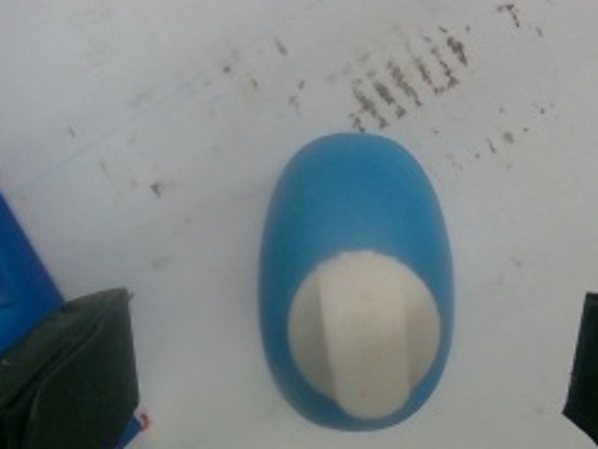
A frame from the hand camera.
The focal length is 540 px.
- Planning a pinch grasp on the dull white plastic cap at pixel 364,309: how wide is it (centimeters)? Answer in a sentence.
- Side to side, the width of the dull white plastic cap at pixel 364,309 is about 3.2 centimeters.
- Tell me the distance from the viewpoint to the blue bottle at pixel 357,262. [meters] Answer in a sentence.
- The blue bottle at pixel 357,262 is at a depth of 0.115 meters.
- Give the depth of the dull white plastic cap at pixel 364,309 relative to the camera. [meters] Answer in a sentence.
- The dull white plastic cap at pixel 364,309 appears at a camera distance of 0.108 meters.
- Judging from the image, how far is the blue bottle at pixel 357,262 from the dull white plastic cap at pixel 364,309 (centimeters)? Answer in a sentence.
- The blue bottle at pixel 357,262 and the dull white plastic cap at pixel 364,309 are 1.2 centimeters apart.
